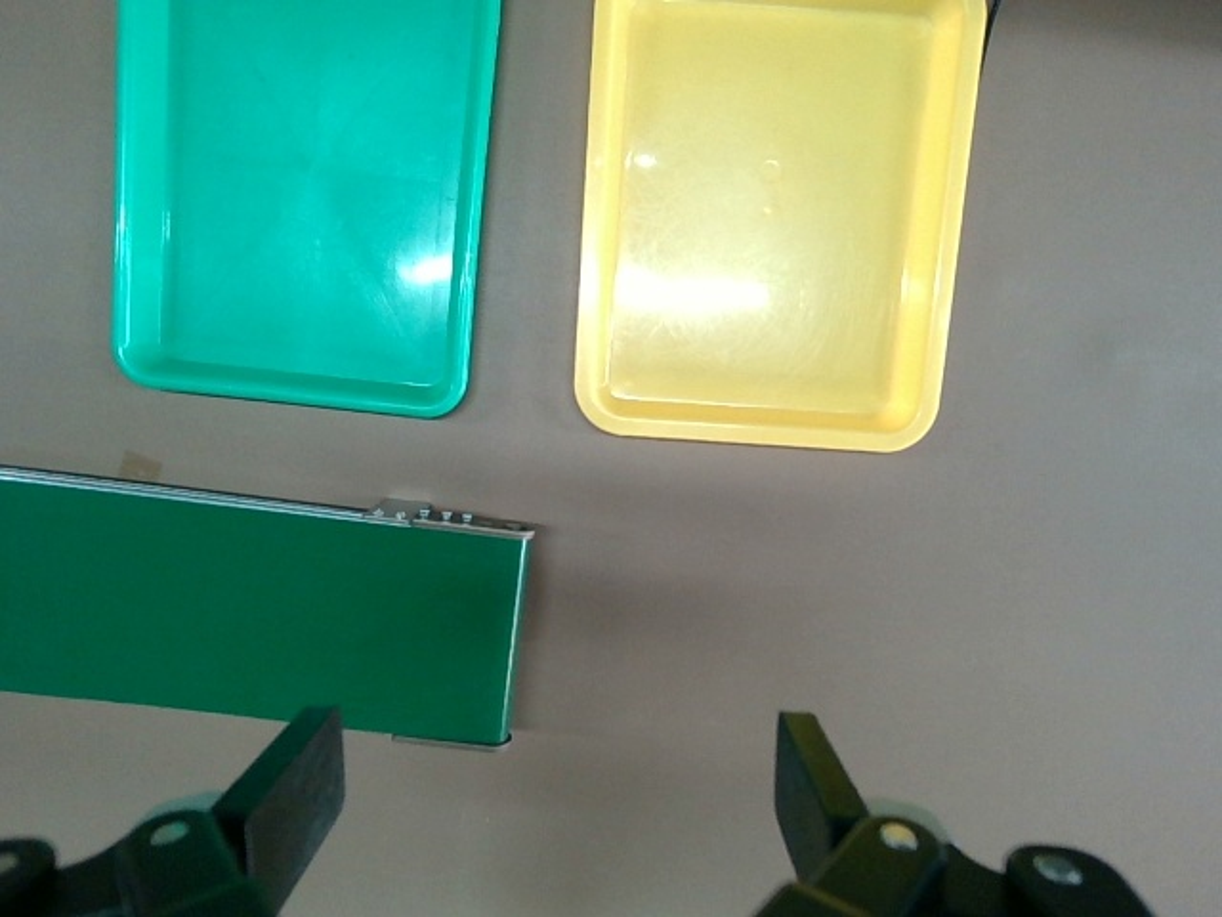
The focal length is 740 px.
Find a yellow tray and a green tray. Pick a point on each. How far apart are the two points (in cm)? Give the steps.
Yellow tray: pixel (778, 157), depth ≈ 53.4 cm
Green tray: pixel (302, 138), depth ≈ 52.7 cm
Gap in the image plane ≈ 34.3 cm
Depth gap = 53.4 - 52.7 = 0.7 cm
Distance = √(gap in the image plane² + depth gap²) = √(34.3² + 0.7²) = 34.3 cm
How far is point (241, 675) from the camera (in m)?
0.507
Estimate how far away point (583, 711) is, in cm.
59.0
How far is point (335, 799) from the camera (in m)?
0.145
